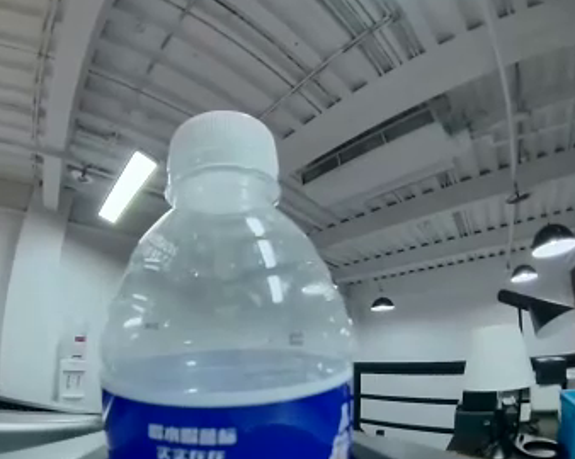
Q1. Can you tell how far point (67,305) is from the camera?
A1. 216 cm or so.

Q2. depth of point (39,359)
A2. Looks like 165 cm.

Q3. please estimate depth for point (356,187)
A3. Around 252 cm.

Q4. What's the 3D distance point (262,104) to point (39,359)?
A4. Best guess: 324 cm.

